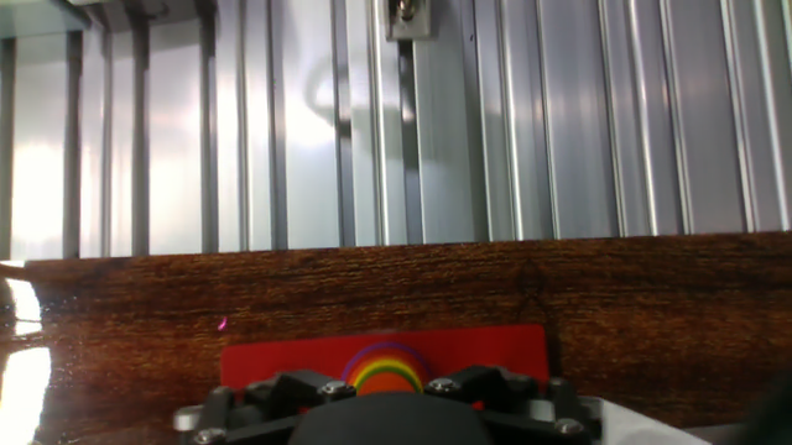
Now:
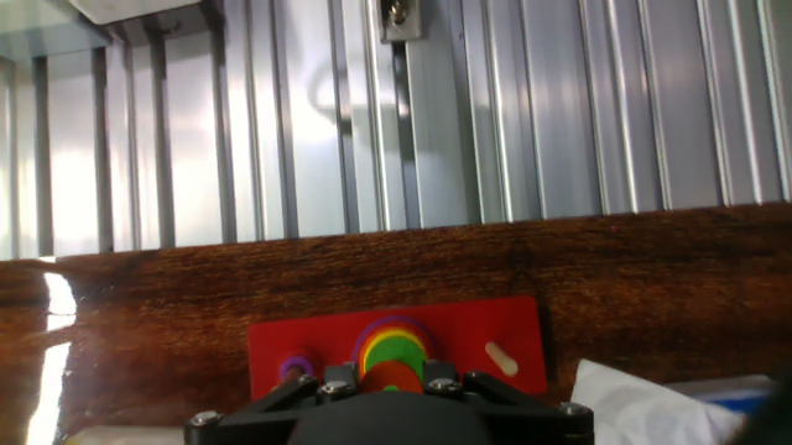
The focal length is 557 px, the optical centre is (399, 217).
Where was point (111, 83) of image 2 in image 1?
[87, 72]
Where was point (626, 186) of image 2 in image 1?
[646, 206]
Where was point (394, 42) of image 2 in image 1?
[400, 40]
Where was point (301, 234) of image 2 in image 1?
[290, 246]
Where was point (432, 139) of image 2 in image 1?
[438, 147]
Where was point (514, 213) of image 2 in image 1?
[525, 233]
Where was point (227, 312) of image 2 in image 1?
[203, 330]
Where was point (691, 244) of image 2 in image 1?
[714, 273]
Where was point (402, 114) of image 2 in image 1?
[407, 118]
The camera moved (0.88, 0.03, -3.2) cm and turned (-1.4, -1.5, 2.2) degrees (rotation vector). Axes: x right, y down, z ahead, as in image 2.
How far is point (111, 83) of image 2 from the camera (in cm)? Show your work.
Same point in image 1: (87, 72)
Lens distortion: small
With the camera's turn undone = (87, 72) rotated by (1.4, 1.5, -2.2) degrees = (98, 71)
Disparity in x = 98 − 111 = -13 px
Pixels from centre = 98 − 399 = -301 px
Depth = (focal length × move right − pixels from centre × move ahead) ÷ disparity = (557 × 0.88 − (-301) × (-3.2)) ÷ (-13) = (490.16 − 963.2) ÷ (-13) = -473.04 ÷ (-13) = 36.4 cm
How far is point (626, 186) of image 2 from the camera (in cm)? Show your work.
Same point in image 1: (646, 206)
Lens distortion: small
With the camera's turn undone = (646, 206) rotated by (1.4, 1.5, -2.2) degrees = (663, 182)
Disparity in x = 663 − 626 = 37 px
Pixels from centre = 663 − 399 = 264 px
Depth = (focal length × move right − pixels from centre × move ahead) ÷ disparity = (557 × 0.88 − 264 × (-3.2)) ÷ 37 = (490.16 − (-844.8)) ÷ 37 = 1334.96 ÷ 37 = 36.1 cm
